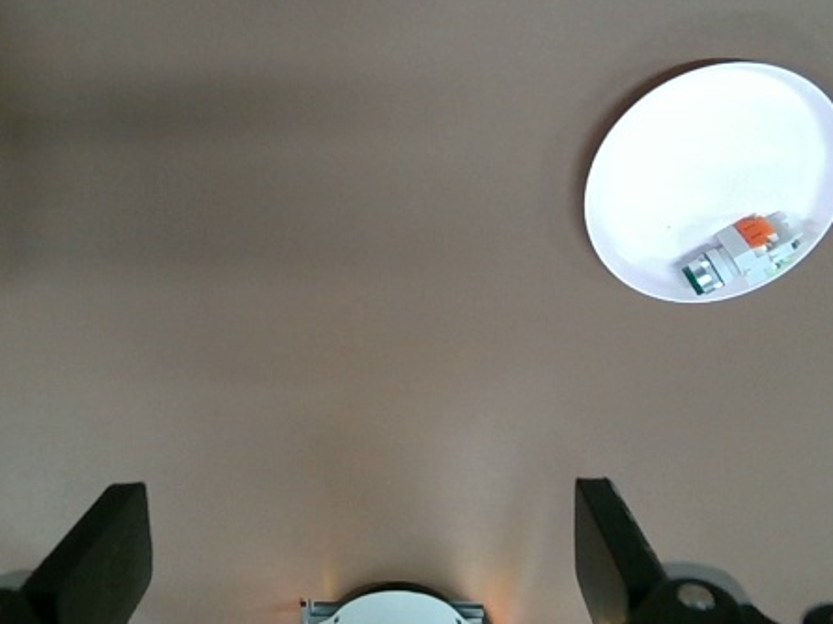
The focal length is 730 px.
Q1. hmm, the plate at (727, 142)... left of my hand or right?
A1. Right.

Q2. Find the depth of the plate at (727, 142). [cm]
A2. 50.7 centimeters.

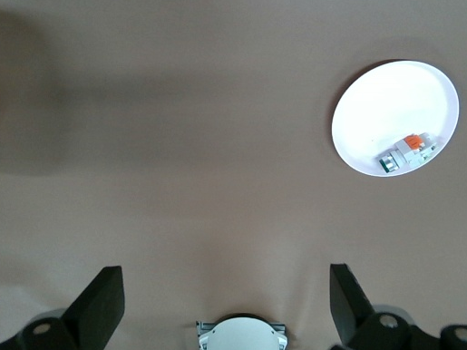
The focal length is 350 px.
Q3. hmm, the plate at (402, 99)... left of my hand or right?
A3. Right.

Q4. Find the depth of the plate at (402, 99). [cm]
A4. 51.4 centimeters.

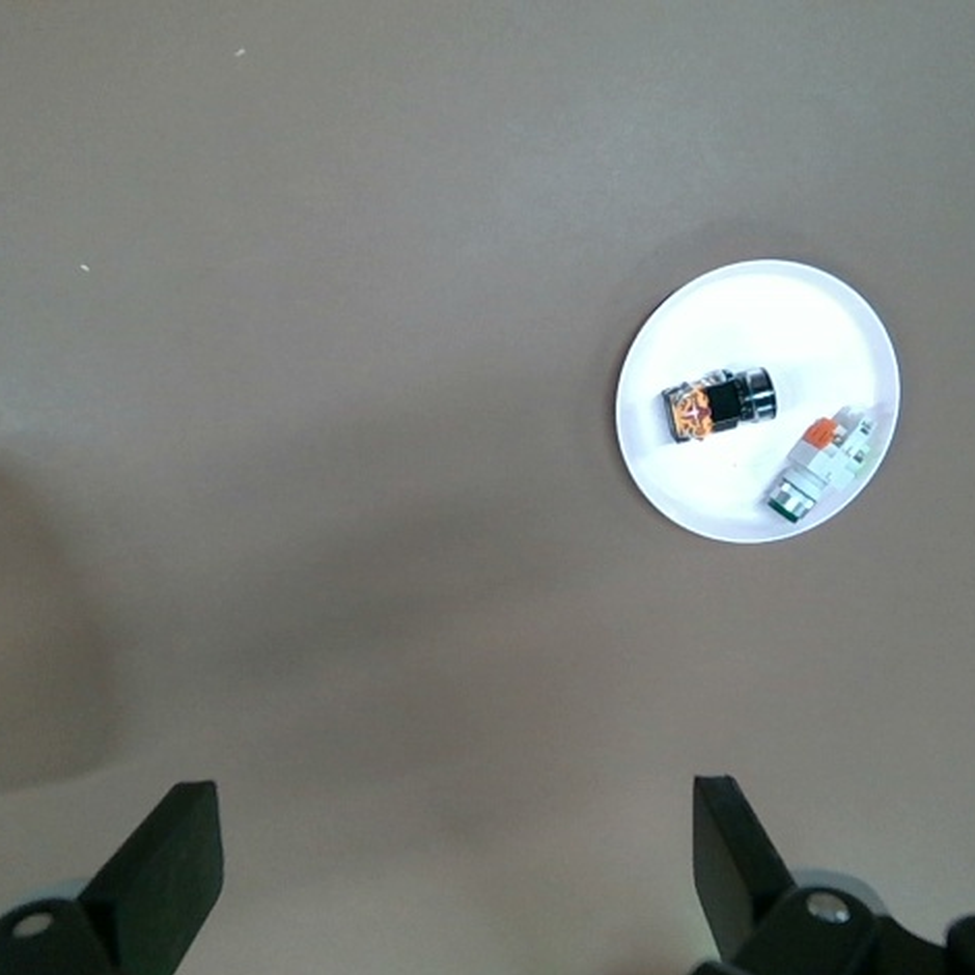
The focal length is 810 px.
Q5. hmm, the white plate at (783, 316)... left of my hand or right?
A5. Right.

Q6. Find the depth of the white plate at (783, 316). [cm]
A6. 52.2 centimeters.

